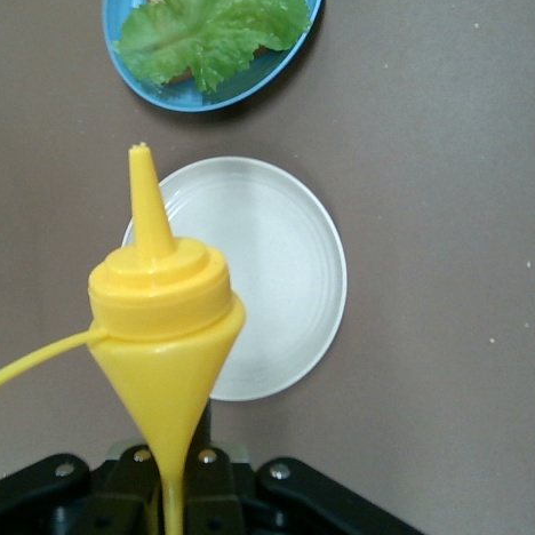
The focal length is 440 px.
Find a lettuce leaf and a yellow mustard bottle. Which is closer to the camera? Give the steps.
Lettuce leaf: pixel (206, 31), depth ≈ 33.9 cm
Yellow mustard bottle: pixel (165, 305), depth ≈ 11.0 cm
Compare the depths: 11.0 < 33.9
Closer: yellow mustard bottle
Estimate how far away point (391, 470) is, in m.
0.35
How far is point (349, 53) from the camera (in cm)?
34.0
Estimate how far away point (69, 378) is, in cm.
45.3
